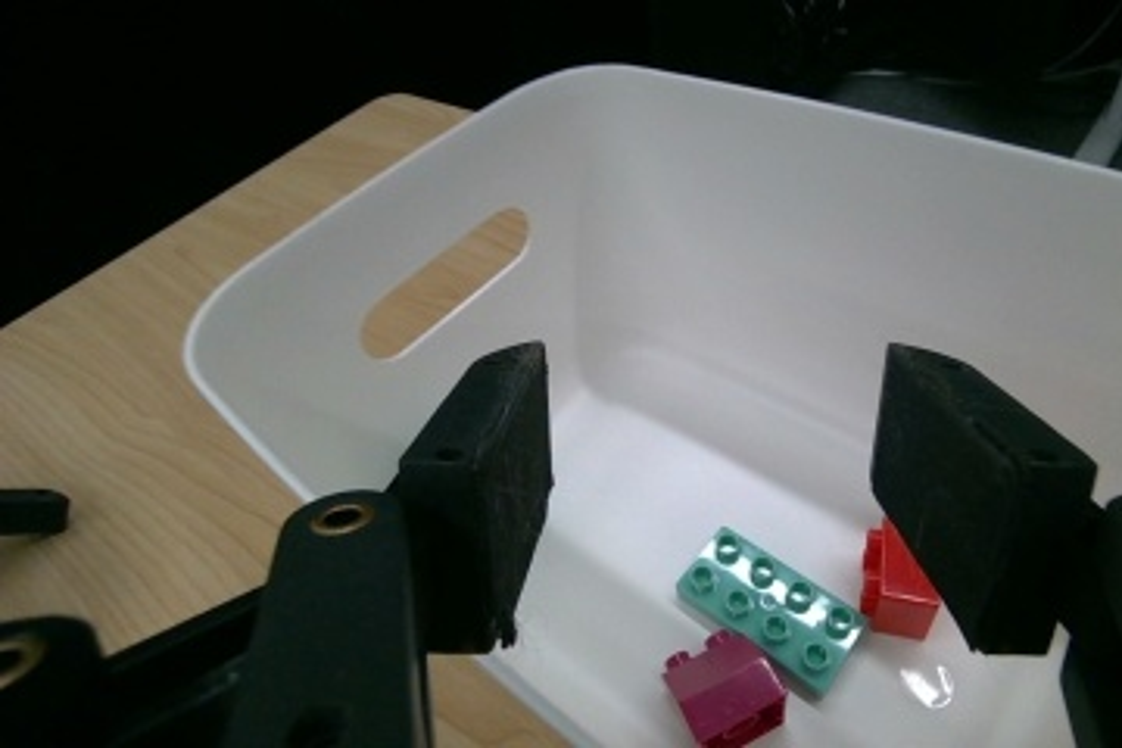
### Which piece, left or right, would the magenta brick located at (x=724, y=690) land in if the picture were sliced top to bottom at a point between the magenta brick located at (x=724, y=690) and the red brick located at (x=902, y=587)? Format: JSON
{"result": "left"}

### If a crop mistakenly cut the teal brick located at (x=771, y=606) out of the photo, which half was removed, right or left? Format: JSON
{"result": "right"}

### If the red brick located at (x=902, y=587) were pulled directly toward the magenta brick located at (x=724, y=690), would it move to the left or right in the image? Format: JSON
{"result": "left"}

